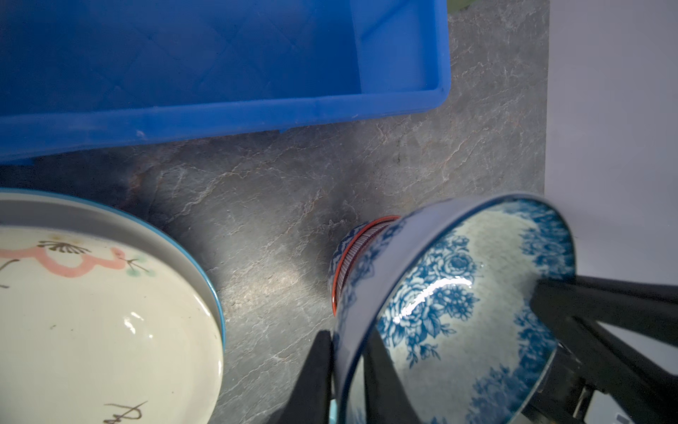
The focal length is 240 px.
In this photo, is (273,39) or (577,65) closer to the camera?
(273,39)

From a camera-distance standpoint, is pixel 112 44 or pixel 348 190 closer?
pixel 112 44

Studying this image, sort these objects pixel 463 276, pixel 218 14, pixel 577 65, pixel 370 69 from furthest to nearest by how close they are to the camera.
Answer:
pixel 577 65 > pixel 370 69 > pixel 218 14 > pixel 463 276

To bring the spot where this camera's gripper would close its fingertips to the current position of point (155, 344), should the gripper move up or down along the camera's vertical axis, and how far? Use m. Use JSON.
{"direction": "down", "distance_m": 0.037}

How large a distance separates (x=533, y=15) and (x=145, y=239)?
1.852 feet

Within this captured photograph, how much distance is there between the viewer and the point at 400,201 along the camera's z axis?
292 mm

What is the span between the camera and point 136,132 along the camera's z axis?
0.095m

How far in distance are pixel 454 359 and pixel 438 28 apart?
195mm

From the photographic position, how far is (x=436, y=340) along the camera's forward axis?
0.455 ft

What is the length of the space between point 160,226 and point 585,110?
60.7 centimetres

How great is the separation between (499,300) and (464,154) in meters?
0.254

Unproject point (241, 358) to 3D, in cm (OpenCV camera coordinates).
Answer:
(-9.7, 13.2, 22.4)

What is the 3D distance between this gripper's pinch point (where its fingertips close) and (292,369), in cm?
19.8

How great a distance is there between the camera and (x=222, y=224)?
0.203 metres

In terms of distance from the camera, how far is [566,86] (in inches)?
15.90

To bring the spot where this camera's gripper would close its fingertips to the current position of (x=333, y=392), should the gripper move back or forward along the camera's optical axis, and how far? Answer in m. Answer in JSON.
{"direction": "back", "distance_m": 0.020}

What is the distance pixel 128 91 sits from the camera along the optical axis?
161 mm

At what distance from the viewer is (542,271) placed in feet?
0.373

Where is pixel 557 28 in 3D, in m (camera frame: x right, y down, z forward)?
(0.354, -0.278, 0.394)

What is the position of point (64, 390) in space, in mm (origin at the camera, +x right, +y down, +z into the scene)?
(-173, 105, 147)

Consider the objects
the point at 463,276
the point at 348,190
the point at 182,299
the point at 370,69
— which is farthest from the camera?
the point at 348,190

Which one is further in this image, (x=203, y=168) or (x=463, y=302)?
(x=203, y=168)

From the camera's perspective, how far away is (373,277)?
0.078m

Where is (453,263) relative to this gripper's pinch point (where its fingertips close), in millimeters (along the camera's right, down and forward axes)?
(62, -22, 39)

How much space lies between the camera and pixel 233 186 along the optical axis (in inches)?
8.00

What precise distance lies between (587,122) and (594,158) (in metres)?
0.058

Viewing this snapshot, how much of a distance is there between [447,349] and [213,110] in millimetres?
169
